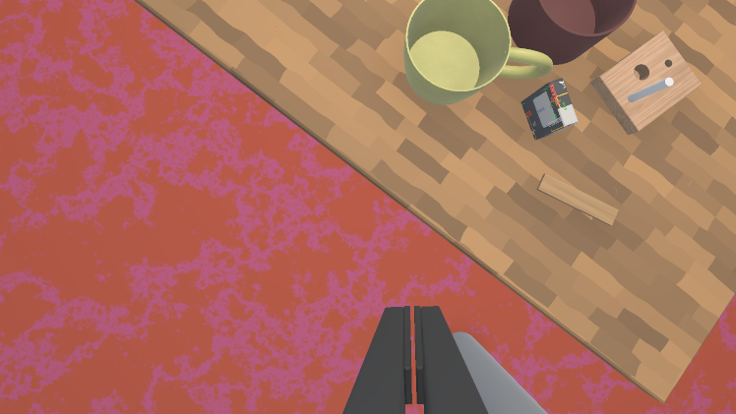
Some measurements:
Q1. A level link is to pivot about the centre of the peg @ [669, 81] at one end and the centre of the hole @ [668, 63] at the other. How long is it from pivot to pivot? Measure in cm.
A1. approximately 4.4 cm

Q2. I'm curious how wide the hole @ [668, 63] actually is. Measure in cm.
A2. approximately 0.6 cm

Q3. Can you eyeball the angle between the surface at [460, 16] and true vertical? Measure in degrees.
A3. approximately 5 deg

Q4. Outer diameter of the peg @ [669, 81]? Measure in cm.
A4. approximately 0.6 cm

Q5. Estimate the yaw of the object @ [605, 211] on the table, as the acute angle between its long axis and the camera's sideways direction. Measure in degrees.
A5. approximately 26 deg

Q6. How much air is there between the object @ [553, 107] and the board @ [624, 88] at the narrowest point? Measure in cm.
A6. approximately 5.1 cm

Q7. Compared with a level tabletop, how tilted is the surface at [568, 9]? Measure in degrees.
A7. approximately 0 deg

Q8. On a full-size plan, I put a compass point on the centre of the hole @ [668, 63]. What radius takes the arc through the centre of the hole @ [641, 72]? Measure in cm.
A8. approximately 2.5 cm

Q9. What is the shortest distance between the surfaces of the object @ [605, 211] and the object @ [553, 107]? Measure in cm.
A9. approximately 2.8 cm

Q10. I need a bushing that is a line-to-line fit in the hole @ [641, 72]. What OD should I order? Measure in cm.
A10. approximately 1.3 cm

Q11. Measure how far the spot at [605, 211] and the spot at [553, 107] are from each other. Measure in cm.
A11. approximately 11.0 cm

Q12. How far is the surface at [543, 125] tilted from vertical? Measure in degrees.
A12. approximately 0 deg

